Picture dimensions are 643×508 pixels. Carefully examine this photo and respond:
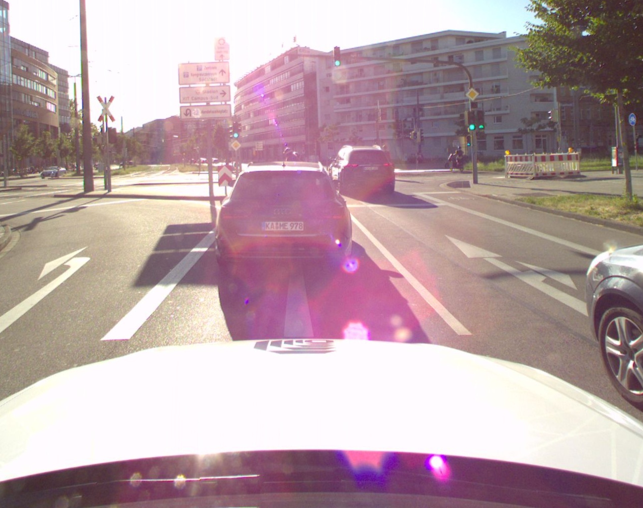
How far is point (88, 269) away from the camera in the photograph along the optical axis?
6.96 meters

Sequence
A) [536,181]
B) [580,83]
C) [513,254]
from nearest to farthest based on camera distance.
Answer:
[513,254], [580,83], [536,181]

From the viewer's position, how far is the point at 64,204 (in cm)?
1781

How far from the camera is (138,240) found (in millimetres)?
9133

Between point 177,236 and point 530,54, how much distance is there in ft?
30.8

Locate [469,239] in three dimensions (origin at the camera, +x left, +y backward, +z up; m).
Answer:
(-2.54, -8.85, 0.31)

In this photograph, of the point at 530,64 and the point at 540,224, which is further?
the point at 530,64

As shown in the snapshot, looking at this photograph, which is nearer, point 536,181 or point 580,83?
point 580,83

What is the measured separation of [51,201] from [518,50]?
18144 millimetres

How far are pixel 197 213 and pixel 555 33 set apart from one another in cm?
980

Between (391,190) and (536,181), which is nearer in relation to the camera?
(391,190)

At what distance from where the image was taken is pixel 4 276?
6.81 meters

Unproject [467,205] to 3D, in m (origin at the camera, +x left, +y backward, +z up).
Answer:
(-4.05, -14.07, 1.42)

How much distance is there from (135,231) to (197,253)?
3.25m

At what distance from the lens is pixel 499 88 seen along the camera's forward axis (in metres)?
75.8

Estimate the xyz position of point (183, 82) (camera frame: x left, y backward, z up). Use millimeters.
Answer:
(5311, -17483, 6407)

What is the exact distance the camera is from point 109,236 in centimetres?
994

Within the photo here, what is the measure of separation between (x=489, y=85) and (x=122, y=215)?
2998 inches

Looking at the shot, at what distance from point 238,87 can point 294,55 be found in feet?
9.85

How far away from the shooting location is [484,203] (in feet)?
47.0

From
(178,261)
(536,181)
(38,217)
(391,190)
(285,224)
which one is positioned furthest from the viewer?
(536,181)

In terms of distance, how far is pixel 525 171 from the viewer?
2224 cm

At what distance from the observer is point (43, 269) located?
279 inches
